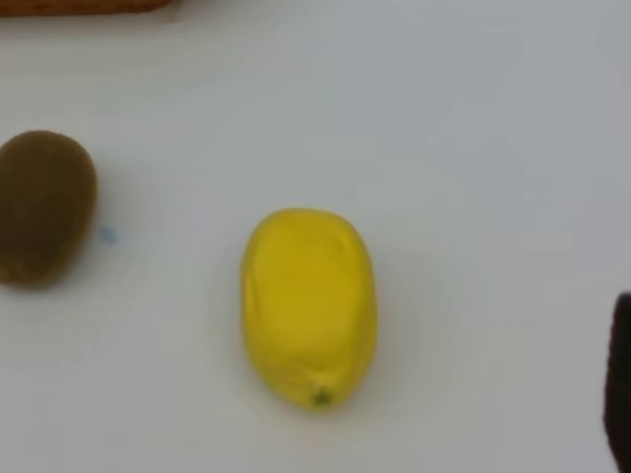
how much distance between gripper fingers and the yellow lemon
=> About 24.3 cm.
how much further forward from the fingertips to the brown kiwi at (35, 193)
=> About 27.3 cm.
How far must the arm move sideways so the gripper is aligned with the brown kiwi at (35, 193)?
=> 9.4 cm left.
